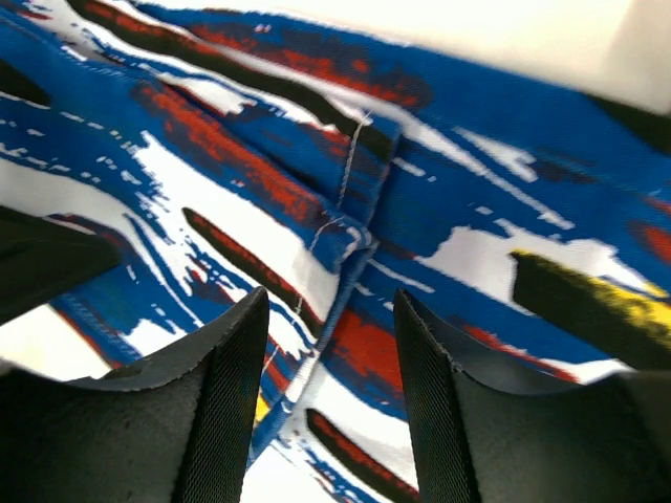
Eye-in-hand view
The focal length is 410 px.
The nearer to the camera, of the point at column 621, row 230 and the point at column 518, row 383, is the point at column 518, row 383.
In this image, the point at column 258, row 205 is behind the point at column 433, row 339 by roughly 7.7 cm.
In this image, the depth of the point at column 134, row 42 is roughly 19.3 cm.
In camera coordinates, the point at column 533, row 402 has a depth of 4.5 cm.
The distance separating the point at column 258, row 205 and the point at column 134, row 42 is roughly 10.3 cm.
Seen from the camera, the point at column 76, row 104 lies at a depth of 20.4 cm.
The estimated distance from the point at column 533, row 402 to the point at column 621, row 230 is 11.4 cm.
